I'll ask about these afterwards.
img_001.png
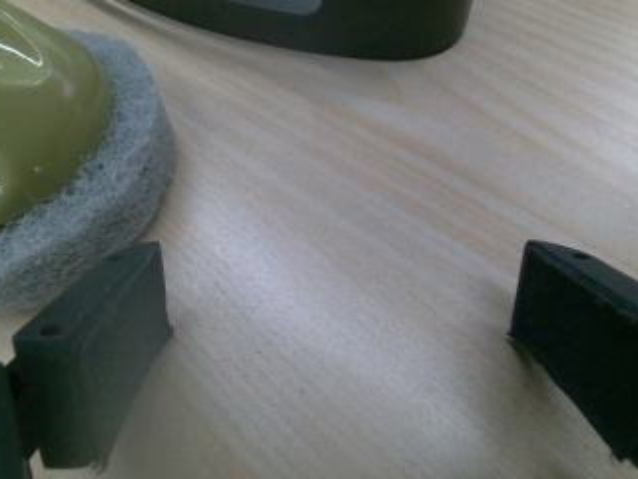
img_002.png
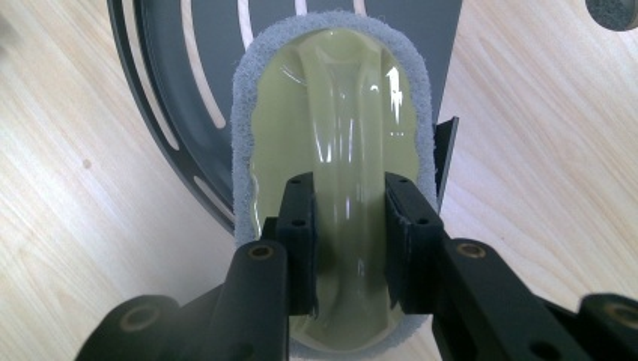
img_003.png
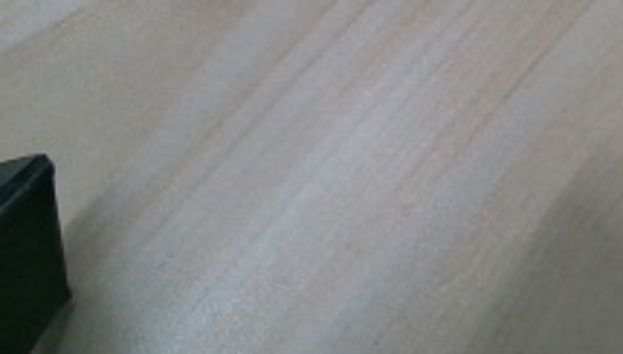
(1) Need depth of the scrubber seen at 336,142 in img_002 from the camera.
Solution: Somewhere near 9.0 cm.
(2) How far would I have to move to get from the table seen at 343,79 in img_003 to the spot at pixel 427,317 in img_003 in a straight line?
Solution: Roughly 4.6 cm.
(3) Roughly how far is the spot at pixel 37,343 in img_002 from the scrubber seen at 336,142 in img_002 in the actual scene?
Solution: Roughly 29.5 cm in a straight line.
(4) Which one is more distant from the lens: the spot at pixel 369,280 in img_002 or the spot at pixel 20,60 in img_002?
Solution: The spot at pixel 20,60 in img_002 is deeper.
